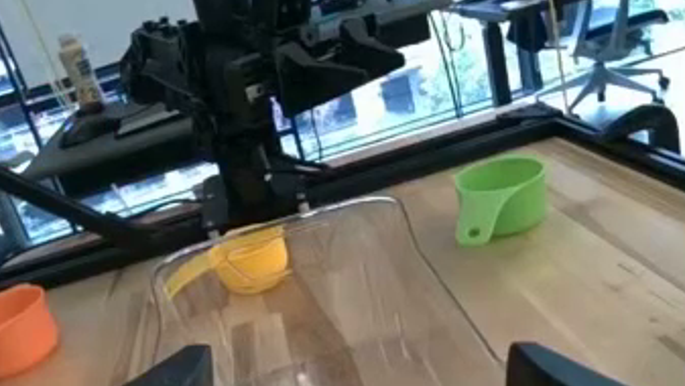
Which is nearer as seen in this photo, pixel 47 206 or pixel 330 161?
pixel 47 206

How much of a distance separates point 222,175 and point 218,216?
47mm

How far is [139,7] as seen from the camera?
2538 mm

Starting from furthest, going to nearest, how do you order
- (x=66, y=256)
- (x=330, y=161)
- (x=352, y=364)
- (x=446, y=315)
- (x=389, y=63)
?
1. (x=330, y=161)
2. (x=66, y=256)
3. (x=389, y=63)
4. (x=446, y=315)
5. (x=352, y=364)

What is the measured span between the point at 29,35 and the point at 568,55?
267.0 cm

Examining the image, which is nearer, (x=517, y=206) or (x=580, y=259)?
(x=580, y=259)

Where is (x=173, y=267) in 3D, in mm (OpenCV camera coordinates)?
(-185, 81, 708)

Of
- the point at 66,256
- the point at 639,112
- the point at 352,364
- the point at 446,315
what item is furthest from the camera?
the point at 66,256

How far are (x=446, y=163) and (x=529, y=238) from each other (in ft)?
0.778

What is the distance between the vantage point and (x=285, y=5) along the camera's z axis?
21.71 inches

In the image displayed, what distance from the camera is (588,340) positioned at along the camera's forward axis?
0.422m

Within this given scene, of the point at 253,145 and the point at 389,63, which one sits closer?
the point at 389,63

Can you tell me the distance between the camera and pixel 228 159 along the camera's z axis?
2.382ft

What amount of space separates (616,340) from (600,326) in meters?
0.019

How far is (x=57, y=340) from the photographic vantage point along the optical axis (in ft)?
1.975

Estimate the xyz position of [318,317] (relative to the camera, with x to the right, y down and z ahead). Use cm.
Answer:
(-2.0, 10.2, 52.9)

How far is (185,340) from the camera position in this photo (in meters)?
0.545

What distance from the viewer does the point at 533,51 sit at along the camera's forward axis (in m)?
3.128

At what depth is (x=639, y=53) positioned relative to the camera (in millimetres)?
3769

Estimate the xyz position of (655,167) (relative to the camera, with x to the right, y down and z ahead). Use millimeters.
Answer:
(289, -22, 631)

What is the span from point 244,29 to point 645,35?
11.886 ft

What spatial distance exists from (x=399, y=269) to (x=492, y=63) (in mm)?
2537

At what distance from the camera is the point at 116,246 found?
0.761 meters
